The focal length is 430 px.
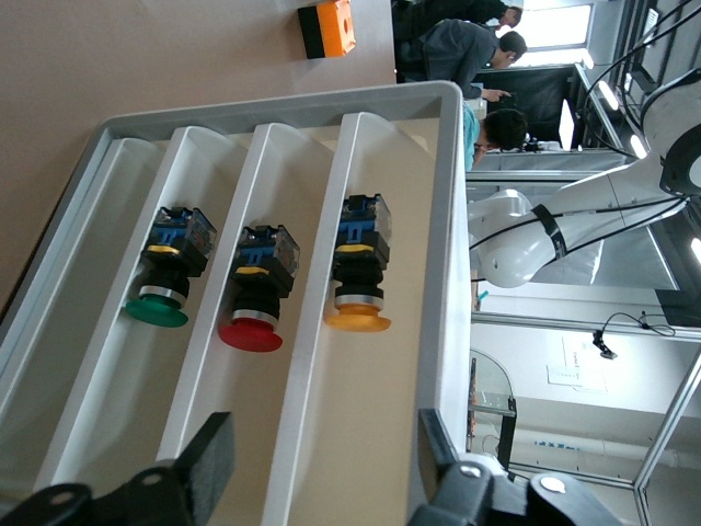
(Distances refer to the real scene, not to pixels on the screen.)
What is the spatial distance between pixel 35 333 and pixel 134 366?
76 mm

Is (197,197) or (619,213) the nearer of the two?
(197,197)

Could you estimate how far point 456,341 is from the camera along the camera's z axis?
25.7cm

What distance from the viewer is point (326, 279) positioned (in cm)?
23.8

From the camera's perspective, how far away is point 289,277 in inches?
10.99

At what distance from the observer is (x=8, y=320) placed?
0.914ft

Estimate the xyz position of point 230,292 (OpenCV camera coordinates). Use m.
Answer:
(-0.075, 0.015, 0.259)

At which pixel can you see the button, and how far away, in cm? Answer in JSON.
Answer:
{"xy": [358, 272], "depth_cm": 25.1}

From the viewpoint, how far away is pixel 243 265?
0.261 m

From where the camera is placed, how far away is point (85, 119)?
33.2cm

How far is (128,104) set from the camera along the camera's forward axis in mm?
370

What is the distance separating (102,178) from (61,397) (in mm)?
163

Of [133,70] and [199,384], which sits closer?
[199,384]

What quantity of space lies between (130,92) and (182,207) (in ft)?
0.532

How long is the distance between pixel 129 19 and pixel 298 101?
0.659 feet

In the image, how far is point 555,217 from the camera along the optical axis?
74.0 cm

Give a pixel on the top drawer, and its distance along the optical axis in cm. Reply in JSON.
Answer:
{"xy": [399, 374], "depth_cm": 23.7}

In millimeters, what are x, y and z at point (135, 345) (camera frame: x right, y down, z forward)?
(-140, 50, 271)

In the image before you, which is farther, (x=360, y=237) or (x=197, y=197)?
(x=197, y=197)
